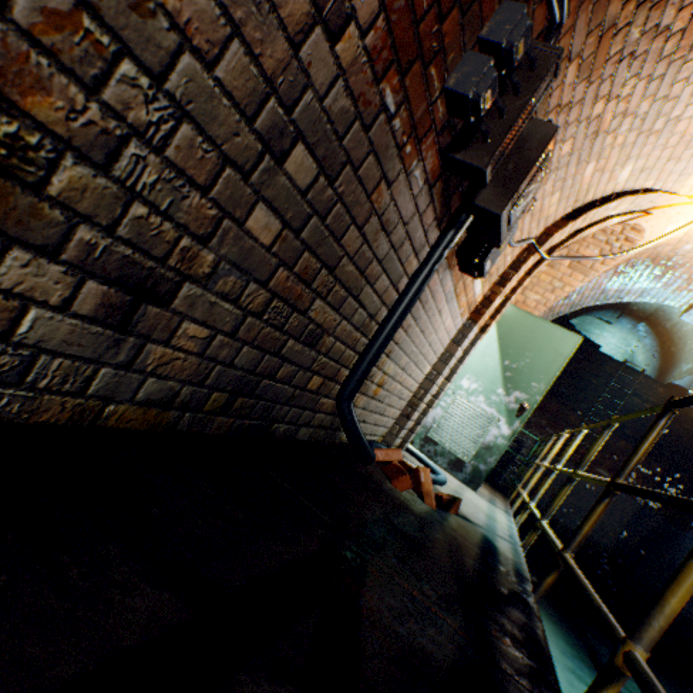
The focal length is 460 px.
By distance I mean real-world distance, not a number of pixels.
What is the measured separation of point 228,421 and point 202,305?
23.2 inches

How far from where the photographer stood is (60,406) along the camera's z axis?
1.02 metres

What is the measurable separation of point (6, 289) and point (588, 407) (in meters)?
12.4

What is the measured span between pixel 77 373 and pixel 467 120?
1.52 metres

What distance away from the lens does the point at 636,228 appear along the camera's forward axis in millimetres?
4815

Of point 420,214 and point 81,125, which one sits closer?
point 81,125

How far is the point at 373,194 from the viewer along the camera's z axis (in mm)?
1662

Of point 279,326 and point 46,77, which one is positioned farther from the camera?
point 279,326

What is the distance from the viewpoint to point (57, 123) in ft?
2.47

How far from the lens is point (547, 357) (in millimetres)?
5287

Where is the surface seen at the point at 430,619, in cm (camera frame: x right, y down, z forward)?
(25, 81, 129)

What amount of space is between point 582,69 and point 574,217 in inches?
69.2

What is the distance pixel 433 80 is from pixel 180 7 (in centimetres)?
98

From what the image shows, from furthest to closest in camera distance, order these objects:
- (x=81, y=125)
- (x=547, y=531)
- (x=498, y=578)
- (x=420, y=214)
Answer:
(x=547, y=531) → (x=498, y=578) → (x=420, y=214) → (x=81, y=125)

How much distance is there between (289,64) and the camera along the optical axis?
107 cm

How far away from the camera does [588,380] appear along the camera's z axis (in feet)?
37.4

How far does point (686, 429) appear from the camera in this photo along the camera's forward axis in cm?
1054

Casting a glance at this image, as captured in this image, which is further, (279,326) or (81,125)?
(279,326)

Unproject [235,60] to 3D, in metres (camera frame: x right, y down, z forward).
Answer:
(-0.22, -0.57, 0.96)

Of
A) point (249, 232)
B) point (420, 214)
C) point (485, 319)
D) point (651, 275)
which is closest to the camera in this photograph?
point (249, 232)

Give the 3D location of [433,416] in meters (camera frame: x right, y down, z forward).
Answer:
(1.07, 0.89, 5.65)

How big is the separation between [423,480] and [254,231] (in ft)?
7.29

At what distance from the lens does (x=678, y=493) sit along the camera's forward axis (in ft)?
33.1
